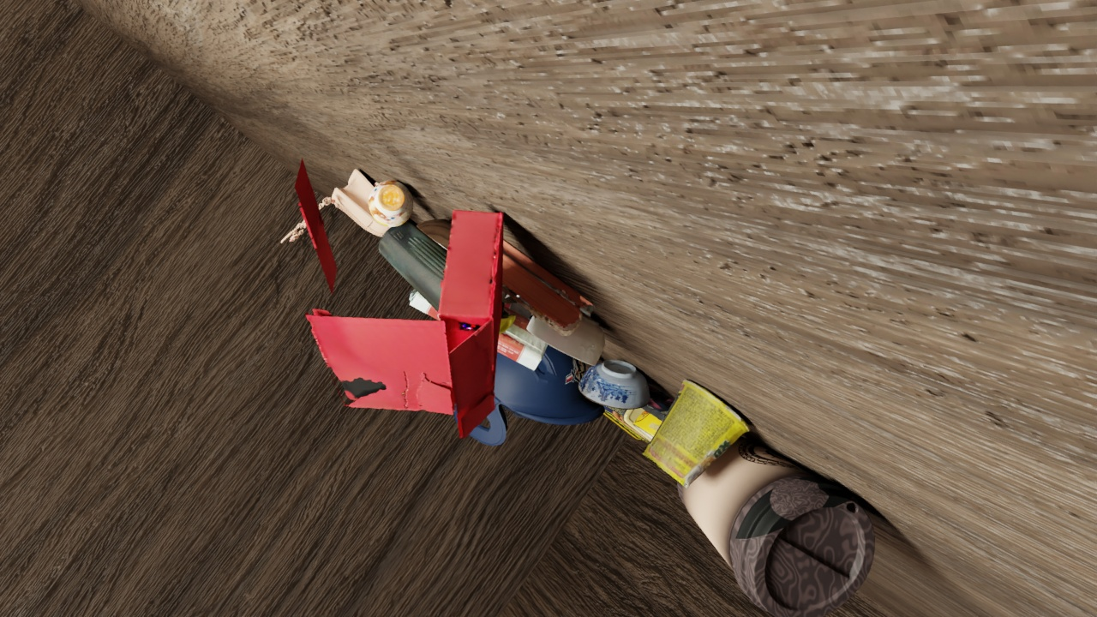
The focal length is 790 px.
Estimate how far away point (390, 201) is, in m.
1.075
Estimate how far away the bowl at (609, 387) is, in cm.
121.3
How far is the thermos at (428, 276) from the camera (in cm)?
116.4
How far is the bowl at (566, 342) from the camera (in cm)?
103.8
